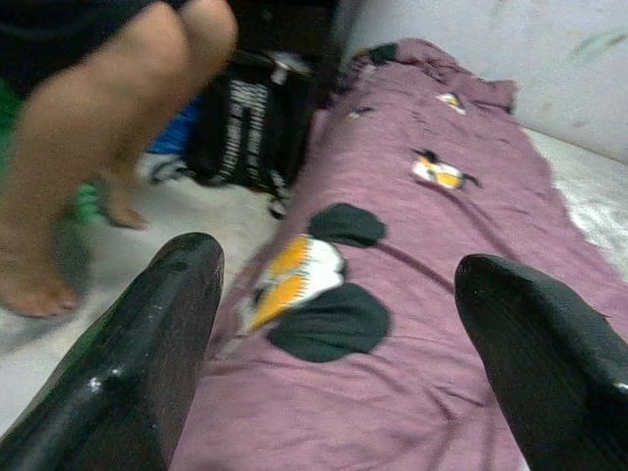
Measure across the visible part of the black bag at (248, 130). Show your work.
True size ≈ 36.1 cm
Endpoints: (234, 183), (269, 57)
Size in pixels = √((269 − 234)² + (183 − 57)²) = 131 px
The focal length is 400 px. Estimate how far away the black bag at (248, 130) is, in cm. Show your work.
Distance from the camera = focal length × true size ÷ size in pixels = 400 × 36.1 ÷ 131 = 110.2 cm
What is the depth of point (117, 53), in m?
0.478
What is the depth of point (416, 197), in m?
0.550
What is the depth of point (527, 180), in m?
0.763
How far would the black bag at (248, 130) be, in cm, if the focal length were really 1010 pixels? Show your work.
Distance from the camera = focal length × true size ÷ size in pixels = 1010 × 36.1 ÷ 131 = 278.3 cm
